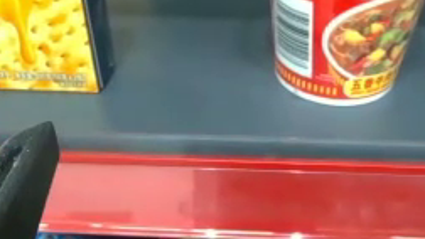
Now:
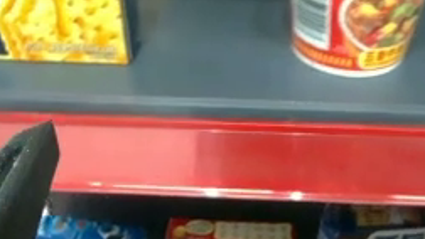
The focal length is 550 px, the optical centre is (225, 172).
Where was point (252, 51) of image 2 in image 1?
[231, 77]
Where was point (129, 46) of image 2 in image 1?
[98, 74]
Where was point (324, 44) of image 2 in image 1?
[307, 72]
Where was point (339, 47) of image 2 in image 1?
[323, 76]
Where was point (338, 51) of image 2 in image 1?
[322, 79]
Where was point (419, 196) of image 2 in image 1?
[416, 237]
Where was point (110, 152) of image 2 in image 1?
[76, 190]
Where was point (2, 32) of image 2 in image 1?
out of view
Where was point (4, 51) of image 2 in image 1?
out of view
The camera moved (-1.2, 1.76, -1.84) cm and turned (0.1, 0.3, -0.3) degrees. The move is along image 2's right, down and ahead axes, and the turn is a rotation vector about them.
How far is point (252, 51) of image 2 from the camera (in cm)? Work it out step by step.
Same point in image 1: (231, 77)
Lens distortion: small
With the camera's turn undone = (231, 77) rotated by (-0.1, -0.3, 0.3) degrees = (229, 78)
Disparity in y = 78 - 51 = 27 px
Pixels from centre = 78 - 172 = -94 px
Depth = (focal length × move down - pixels from centre × move ahead) / disparity = (550 × 1.76 - (-94) × (-1.84)) / 27 = (968 - 172.96) / 27 = 795.04 / 27 = 29.4 cm
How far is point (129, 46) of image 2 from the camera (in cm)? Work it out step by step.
Same point in image 1: (98, 74)
Lens distortion: small
With the camera's turn undone = (98, 74) rotated by (-0.1, -0.3, 0.3) degrees = (96, 74)
Disparity in x = 96 - 129 = -33 px
Pixels from centre = 96 - 225 = -129 px
Depth = (focal length × move right - pixels from centre × move ahead) / disparity = (550 × (-1.2) - (-129) × (-1.84)) / (-33) = (-660 - 237.36) / (-33) = -897.36 / (-33) = 27.2 cm
